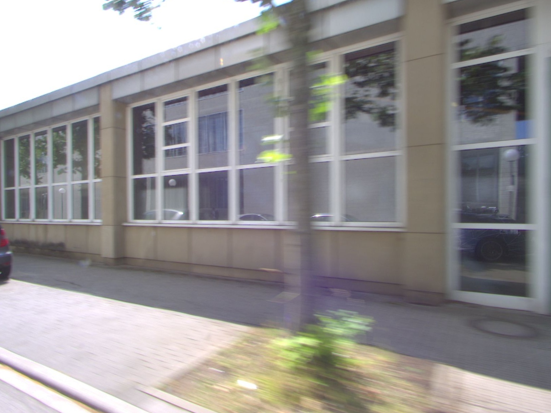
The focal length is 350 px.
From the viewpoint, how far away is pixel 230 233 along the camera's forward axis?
24.5 ft

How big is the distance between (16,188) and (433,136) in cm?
1398

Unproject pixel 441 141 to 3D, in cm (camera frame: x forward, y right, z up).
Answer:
(512, 237, 88)

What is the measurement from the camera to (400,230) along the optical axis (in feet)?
18.6

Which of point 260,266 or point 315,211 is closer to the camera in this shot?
point 315,211

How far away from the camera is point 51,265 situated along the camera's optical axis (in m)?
9.27

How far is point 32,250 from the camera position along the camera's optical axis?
39.1ft

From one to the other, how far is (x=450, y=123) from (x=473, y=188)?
1018mm

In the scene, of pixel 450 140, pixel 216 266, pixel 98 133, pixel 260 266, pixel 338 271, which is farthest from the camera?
pixel 98 133

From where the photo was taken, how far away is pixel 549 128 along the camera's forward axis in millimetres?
4914

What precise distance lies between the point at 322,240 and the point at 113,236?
7577 millimetres

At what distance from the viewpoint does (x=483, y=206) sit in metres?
5.33

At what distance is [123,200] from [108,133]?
1.75m

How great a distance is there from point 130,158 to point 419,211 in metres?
7.43

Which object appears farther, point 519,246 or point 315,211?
point 519,246

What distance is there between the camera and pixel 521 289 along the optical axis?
21.6 ft

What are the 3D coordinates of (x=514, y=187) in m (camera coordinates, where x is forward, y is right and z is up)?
(5.12, 3.39, 0.26)

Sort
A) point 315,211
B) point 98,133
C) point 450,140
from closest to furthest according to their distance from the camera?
1. point 315,211
2. point 450,140
3. point 98,133

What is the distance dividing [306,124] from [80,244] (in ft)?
32.3

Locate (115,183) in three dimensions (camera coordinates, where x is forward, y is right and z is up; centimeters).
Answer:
(902, -420, 58)

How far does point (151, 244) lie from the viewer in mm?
8717

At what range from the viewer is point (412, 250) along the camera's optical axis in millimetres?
5284
